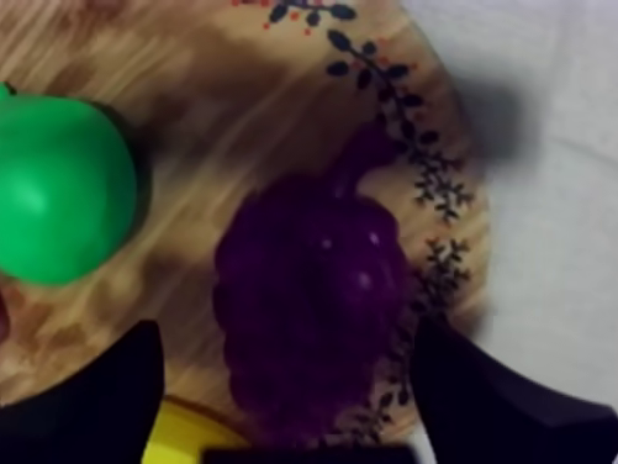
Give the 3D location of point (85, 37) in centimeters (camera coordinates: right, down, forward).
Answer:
(-9.0, -8.0, 16.8)

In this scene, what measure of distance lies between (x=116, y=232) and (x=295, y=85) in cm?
8.3

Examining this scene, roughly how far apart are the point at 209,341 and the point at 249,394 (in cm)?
5.6

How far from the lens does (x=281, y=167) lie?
18.3cm

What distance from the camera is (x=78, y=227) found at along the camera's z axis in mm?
140

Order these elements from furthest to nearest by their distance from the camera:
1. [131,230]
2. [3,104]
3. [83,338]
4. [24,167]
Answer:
[83,338], [131,230], [3,104], [24,167]

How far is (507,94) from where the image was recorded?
0.554ft

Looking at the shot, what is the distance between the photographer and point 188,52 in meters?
0.169

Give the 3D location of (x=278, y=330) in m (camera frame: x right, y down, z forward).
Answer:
(-0.010, 0.031, 0.148)

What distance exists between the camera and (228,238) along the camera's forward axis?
0.158 meters

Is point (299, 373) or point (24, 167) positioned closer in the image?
point (24, 167)

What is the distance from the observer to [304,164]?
0.181 meters

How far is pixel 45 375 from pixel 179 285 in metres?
0.111

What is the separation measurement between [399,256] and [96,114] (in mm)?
113

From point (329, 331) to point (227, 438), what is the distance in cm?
11.3

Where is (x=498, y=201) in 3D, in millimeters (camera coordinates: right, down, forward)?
(78, -12, 184)

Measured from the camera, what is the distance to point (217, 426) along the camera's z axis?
221 millimetres

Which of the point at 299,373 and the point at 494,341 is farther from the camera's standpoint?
the point at 494,341

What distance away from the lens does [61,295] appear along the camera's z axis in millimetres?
212

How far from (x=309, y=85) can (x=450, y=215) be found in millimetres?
72

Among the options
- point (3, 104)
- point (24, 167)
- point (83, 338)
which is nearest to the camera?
point (24, 167)

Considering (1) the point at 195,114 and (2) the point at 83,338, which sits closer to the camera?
(1) the point at 195,114

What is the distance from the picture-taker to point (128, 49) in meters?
0.170
